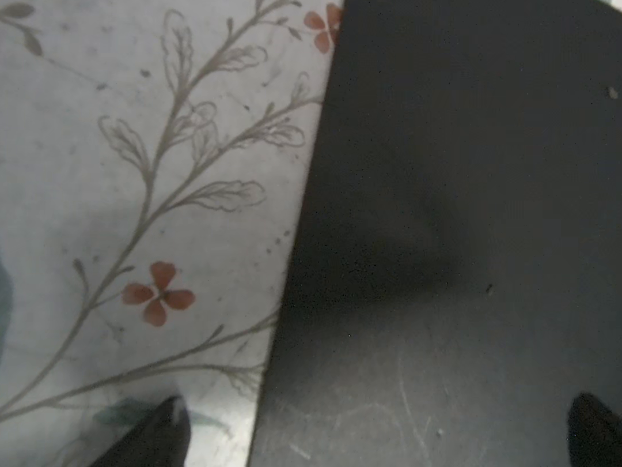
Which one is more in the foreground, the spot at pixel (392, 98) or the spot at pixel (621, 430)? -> That would be the spot at pixel (621, 430).
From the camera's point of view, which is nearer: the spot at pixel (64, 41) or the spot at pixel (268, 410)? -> The spot at pixel (64, 41).
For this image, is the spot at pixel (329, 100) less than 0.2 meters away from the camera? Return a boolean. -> True
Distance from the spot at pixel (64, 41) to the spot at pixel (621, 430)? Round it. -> Close to 0.14 meters.
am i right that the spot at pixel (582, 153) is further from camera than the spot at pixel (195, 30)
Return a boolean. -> True
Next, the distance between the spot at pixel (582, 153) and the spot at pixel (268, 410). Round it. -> 0.13 meters or so.
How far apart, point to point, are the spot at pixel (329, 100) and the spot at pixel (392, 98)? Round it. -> Approximately 0.02 meters.
